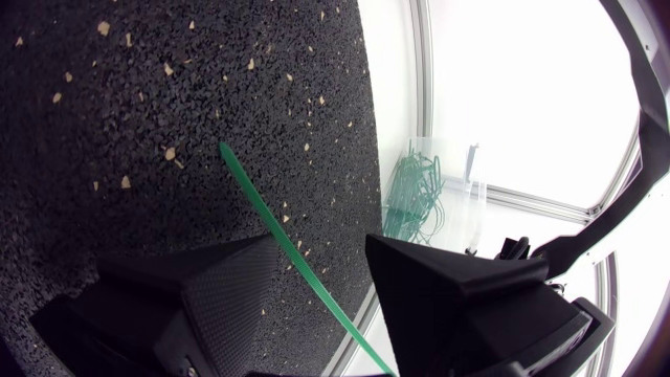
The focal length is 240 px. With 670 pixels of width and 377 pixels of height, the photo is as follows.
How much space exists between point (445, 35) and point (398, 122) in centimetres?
28.8

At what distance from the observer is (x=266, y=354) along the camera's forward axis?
0.530 ft

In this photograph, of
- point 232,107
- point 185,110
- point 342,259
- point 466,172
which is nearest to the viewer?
point 185,110

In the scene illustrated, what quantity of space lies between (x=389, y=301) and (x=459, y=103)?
62.2 cm

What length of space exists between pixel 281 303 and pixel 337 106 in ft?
0.538

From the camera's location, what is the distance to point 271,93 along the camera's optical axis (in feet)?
0.396

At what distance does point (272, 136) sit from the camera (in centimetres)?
12.9

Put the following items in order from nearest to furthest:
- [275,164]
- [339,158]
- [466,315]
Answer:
[466,315] → [275,164] → [339,158]

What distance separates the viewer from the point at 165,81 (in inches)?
2.73

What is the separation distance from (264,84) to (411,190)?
13.33 inches

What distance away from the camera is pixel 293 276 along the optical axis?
0.580 feet

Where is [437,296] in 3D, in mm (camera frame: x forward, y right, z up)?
(56, 32, -34)

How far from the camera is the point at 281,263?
0.159 m

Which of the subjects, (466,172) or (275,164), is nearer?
(275,164)

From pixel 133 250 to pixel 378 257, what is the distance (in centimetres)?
10.4

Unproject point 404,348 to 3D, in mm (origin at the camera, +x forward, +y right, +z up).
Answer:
(71, 31, -67)

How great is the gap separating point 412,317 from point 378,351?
511mm

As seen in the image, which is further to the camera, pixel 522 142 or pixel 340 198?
pixel 522 142

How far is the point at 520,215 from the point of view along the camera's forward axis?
0.571m

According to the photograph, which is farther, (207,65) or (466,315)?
(207,65)

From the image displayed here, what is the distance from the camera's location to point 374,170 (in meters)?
0.296

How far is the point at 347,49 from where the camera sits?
18.0 cm

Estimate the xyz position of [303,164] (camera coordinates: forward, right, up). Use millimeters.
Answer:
(160, -15, 8)
